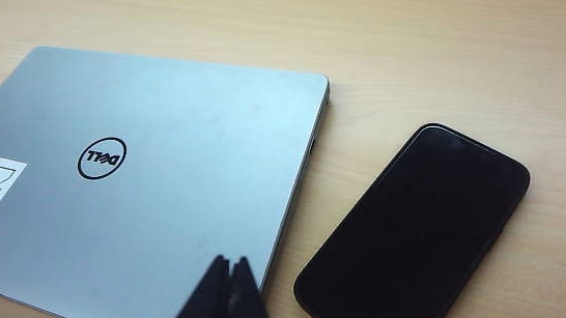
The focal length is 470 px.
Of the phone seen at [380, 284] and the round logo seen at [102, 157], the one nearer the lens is the phone.
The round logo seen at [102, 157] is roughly 1.6in across.
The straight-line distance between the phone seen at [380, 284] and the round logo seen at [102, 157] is 9.2in.
